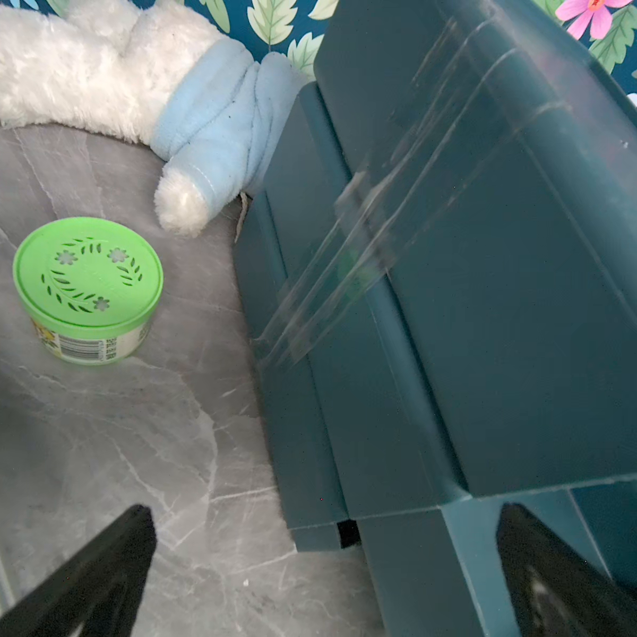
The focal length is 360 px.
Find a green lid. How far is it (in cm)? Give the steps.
Position in the image: (86, 264)
Opposite edges: (88, 217), (88, 338)
Span in the image = 338 − 217 = 121 px
Real span ≈ 6.9 cm
Depth = focal length × real span / span in the image = 360 × 6.9 / 121 = 20.5 cm
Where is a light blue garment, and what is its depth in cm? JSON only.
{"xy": [224, 115], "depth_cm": 25.6}
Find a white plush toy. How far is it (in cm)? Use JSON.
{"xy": [121, 71], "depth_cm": 25.4}
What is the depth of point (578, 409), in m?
0.088
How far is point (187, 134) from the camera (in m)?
0.259
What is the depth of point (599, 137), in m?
0.099
